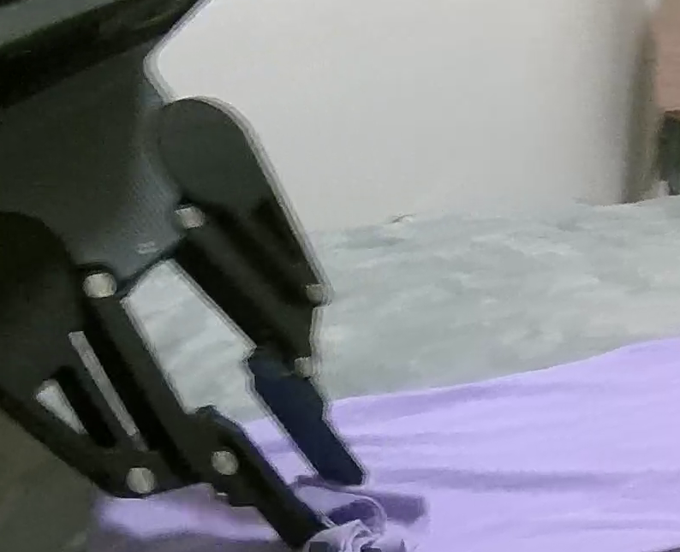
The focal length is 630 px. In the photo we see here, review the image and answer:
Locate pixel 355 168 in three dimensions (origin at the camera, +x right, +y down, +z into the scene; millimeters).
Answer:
(38, -265, 1544)

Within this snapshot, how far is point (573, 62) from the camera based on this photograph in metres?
2.04

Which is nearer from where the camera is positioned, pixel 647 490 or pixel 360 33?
pixel 647 490

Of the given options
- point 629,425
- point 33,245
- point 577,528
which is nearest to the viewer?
point 33,245

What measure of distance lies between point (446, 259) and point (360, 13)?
1058 millimetres

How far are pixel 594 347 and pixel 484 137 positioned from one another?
152.2 cm

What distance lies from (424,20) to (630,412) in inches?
58.07

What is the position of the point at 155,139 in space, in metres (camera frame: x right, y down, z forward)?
(-0.056, -0.044, 0.190)

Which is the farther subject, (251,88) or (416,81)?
(416,81)

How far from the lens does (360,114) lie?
1.51 metres

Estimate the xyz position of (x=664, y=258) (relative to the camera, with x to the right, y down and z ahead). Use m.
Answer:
(0.397, -0.037, 0.718)

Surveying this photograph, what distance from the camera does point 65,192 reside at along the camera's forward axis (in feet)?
0.54

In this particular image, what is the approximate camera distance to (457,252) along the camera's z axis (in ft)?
2.01

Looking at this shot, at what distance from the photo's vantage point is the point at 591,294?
51.6 cm

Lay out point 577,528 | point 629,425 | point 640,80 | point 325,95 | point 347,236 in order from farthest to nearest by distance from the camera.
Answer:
1. point 640,80
2. point 325,95
3. point 347,236
4. point 629,425
5. point 577,528

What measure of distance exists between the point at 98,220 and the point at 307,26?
1.31m

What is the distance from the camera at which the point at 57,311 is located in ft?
0.50

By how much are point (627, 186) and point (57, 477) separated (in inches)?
102.39

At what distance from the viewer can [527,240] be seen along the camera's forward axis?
70.7cm

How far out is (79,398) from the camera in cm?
15.4

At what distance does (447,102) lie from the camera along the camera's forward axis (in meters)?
1.70

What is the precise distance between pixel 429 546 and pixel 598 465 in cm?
9.1

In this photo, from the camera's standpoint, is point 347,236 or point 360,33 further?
point 360,33
